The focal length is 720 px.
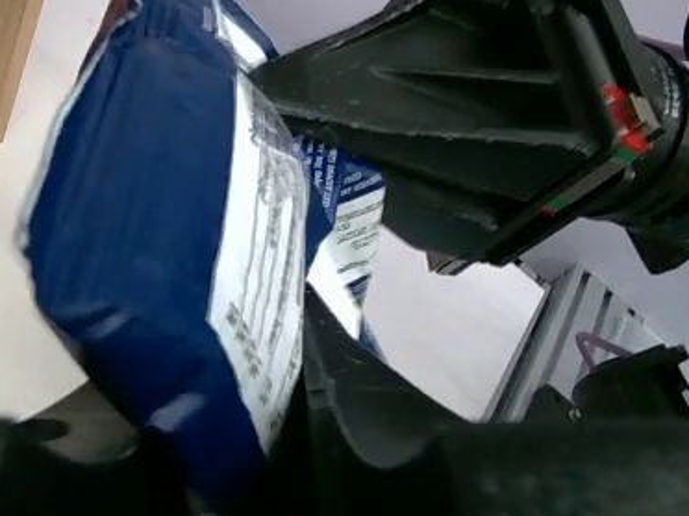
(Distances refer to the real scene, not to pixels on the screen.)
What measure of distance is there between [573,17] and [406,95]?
0.183 feet

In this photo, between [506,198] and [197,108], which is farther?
[506,198]

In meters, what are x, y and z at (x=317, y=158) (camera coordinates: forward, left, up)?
(0.163, 0.006, 0.023)

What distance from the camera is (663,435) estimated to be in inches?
1.44

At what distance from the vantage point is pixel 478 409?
1.940ft

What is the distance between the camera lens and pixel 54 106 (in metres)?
0.552

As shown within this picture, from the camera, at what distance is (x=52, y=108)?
1.803 feet

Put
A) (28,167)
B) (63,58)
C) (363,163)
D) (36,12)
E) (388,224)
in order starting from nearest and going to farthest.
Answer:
(363,163), (388,224), (36,12), (28,167), (63,58)

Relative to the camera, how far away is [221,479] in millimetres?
84

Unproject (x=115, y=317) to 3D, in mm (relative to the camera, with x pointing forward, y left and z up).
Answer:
(71, 23, -6)

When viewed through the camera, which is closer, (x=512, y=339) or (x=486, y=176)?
(x=486, y=176)

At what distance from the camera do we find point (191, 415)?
78 mm

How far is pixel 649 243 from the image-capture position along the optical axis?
27.0 cm

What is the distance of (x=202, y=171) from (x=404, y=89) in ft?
0.321

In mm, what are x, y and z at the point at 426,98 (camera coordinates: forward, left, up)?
(175, -20, 39)

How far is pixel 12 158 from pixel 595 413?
1.433 ft

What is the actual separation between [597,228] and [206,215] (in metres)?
0.757

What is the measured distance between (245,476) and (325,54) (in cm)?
10.7

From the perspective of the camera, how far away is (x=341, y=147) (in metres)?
0.164

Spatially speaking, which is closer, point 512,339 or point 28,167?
point 28,167

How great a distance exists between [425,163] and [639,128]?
2.03 inches

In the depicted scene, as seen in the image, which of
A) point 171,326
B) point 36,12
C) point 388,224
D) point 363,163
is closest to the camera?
point 171,326

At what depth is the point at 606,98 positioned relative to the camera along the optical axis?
0.179 m
